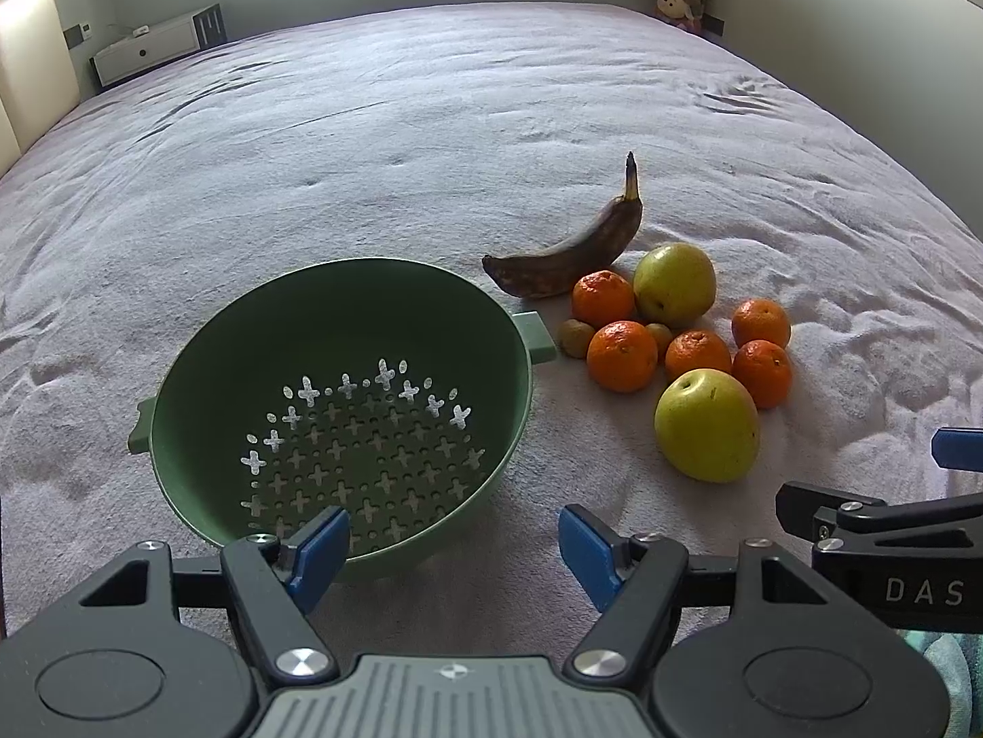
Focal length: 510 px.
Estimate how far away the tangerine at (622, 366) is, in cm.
33.0
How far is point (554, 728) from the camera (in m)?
0.05
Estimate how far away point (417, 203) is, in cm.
48.0
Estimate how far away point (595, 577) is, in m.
0.11
